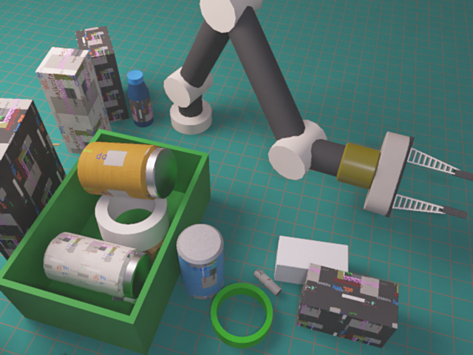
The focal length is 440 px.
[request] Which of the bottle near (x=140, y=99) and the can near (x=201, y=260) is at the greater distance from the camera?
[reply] The bottle
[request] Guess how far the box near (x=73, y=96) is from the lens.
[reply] 76.1 cm
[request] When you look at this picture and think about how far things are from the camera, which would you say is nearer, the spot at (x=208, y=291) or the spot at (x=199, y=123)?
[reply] The spot at (x=208, y=291)
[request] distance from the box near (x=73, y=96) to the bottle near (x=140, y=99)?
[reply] 14.6 cm
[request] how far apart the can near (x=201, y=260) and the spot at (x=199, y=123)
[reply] 37.7 cm
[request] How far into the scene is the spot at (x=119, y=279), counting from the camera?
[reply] 60.8 cm
